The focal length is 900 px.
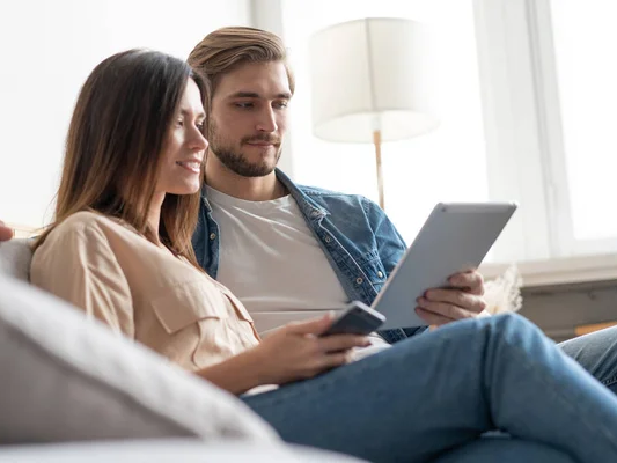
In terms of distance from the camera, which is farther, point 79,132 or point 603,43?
point 603,43

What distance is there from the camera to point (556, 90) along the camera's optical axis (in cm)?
310

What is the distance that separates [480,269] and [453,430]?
2153mm

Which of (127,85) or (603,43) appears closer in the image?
(127,85)

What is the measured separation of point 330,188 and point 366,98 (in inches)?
26.7

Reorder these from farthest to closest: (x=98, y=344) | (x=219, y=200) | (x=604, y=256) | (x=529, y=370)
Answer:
(x=604, y=256) → (x=219, y=200) → (x=529, y=370) → (x=98, y=344)

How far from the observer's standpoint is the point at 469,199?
3.18 m

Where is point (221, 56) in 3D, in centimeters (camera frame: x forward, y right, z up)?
(201, -19, 39)

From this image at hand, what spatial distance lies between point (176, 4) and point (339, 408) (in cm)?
227

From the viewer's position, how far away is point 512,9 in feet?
10.4

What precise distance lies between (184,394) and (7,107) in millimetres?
1785

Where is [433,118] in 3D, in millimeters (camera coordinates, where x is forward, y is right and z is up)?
(2767, 382, 345)

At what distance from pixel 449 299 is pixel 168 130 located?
0.53 meters

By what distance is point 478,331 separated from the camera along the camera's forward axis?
0.94 meters

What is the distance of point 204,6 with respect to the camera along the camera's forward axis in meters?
3.10

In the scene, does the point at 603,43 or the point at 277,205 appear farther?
the point at 603,43

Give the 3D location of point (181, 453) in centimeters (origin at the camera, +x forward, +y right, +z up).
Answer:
(34, -5, -8)

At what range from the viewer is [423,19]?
3291mm

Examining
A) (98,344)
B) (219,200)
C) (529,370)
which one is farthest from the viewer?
(219,200)

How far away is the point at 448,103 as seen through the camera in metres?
3.23

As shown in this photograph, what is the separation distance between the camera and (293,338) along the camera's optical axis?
1.02 m

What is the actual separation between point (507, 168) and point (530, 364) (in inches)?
91.1

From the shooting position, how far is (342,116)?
2694mm
